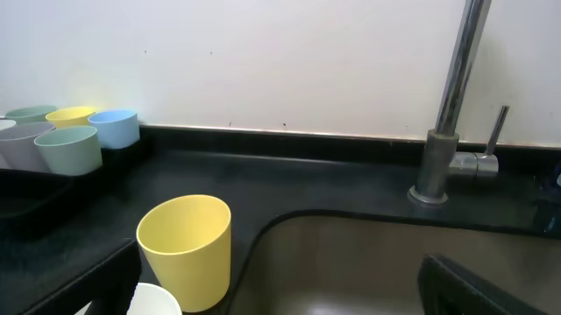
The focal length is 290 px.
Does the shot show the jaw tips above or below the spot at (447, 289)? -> above
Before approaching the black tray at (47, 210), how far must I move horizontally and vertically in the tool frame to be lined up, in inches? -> left by 11.1 inches, down by 5.5 inches
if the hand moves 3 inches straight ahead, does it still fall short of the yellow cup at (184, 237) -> yep
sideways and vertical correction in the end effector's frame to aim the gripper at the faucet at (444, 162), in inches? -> right by 7.8 inches, down by 3.7 inches
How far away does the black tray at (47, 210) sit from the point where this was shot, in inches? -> roughly 13.4 inches
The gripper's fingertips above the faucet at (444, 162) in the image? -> nope
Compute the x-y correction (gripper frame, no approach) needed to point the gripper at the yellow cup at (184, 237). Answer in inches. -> left by 3.7 inches, down by 4.8 inches
